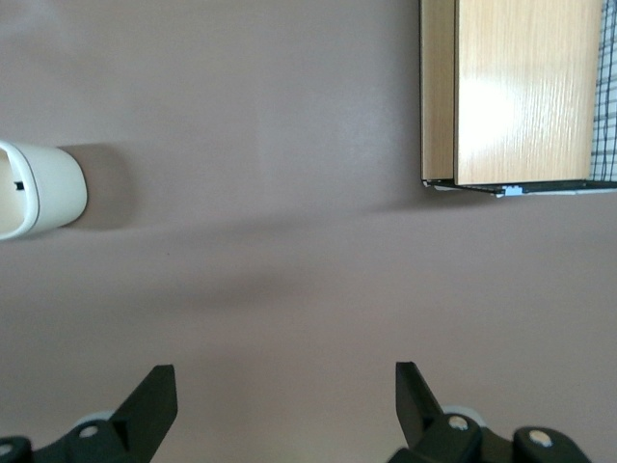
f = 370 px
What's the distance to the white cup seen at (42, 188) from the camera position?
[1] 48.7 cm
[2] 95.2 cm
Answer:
[1] 48.7 cm
